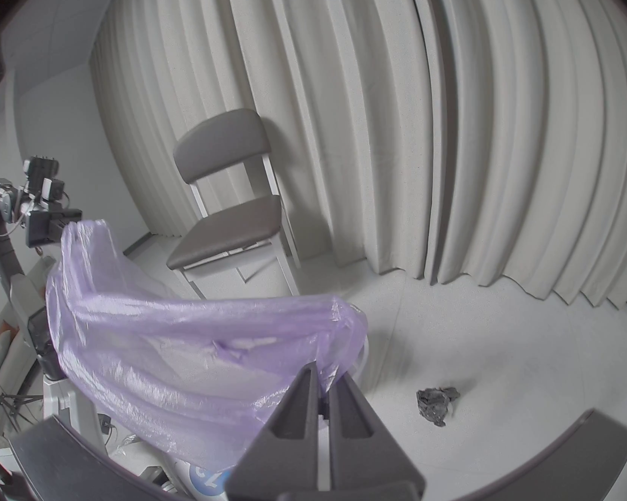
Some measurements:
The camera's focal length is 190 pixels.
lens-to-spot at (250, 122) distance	65.6 cm.
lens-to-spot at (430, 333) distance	58.8 cm.
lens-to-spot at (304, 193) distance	91.1 cm.
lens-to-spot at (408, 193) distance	66.1 cm.
